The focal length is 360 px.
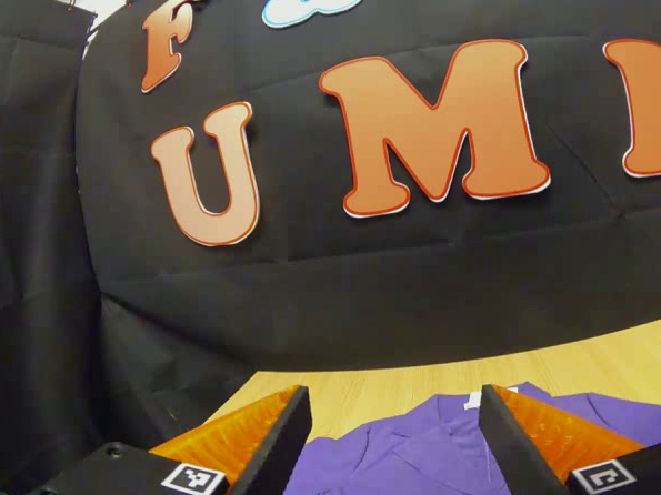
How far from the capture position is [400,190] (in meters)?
0.612

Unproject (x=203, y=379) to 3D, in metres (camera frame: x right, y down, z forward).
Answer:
(-0.401, 0.449, 0.973)

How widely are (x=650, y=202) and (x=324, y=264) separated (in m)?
0.666

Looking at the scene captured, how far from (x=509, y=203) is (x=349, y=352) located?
512 millimetres

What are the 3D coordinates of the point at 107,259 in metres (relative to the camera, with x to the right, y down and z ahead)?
(-0.658, 0.042, 0.893)

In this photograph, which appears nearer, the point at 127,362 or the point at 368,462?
the point at 368,462

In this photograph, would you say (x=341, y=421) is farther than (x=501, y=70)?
Yes

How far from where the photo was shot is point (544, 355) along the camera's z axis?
634 millimetres

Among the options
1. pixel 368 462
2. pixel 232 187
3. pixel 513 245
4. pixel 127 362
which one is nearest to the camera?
pixel 368 462

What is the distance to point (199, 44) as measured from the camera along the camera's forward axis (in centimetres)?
68.8

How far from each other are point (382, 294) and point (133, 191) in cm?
70.3

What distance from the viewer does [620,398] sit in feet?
1.270

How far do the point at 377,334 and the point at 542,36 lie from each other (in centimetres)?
76.8

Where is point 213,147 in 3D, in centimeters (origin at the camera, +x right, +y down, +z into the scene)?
(-26.3, -24.4, 72.6)

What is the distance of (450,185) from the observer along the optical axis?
1.918 feet

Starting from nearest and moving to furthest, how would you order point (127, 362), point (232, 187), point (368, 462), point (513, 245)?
point (368, 462) → point (513, 245) → point (232, 187) → point (127, 362)

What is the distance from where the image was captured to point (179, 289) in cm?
86.5

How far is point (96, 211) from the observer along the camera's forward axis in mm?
869

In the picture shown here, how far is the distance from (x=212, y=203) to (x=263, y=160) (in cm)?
17.4

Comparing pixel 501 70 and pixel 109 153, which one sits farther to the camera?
pixel 109 153

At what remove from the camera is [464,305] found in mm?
666

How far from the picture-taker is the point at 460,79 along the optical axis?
1.711 ft

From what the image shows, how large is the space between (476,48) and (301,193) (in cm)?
45.3
